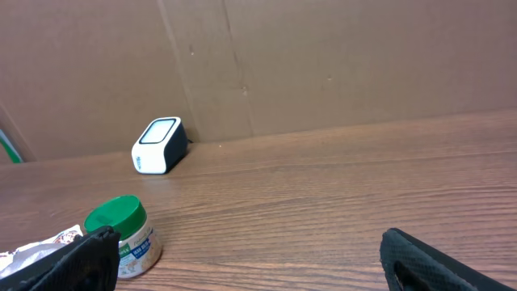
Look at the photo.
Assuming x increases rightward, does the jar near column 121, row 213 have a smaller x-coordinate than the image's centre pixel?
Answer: yes
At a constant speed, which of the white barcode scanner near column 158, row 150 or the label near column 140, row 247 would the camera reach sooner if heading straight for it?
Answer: the label
